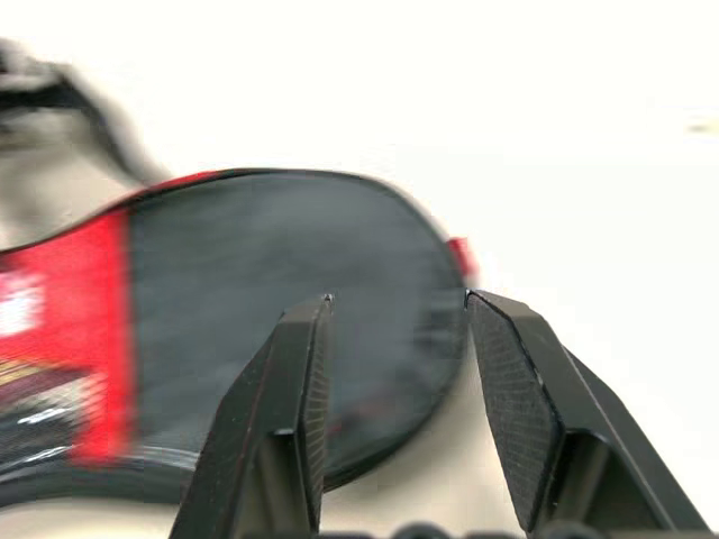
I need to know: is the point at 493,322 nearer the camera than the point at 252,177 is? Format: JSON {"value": true}
